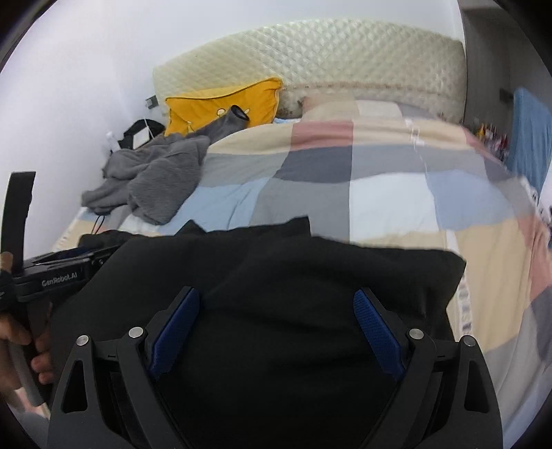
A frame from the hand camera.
Operator: Distance from camera: which is greater, the surface at (342, 172) or the surface at (146, 134)?
Robot: surface at (146, 134)
Operator: Distance from camera: which is greater, the surface at (396, 347) or the surface at (135, 302)?
Robot: surface at (135, 302)
Operator: Distance from camera: which is greater, the surface at (148, 76) or the surface at (405, 192)?
Robot: surface at (148, 76)
Operator: the depth at the surface at (409, 211) (millimeters)? Leave out the unit.
Robot: 338
Operator: Find the real distance, not the image one, between the surface at (146, 134) and the surface at (342, 172). Answer in millimeters. Leave out the unit.
Robot: 1288
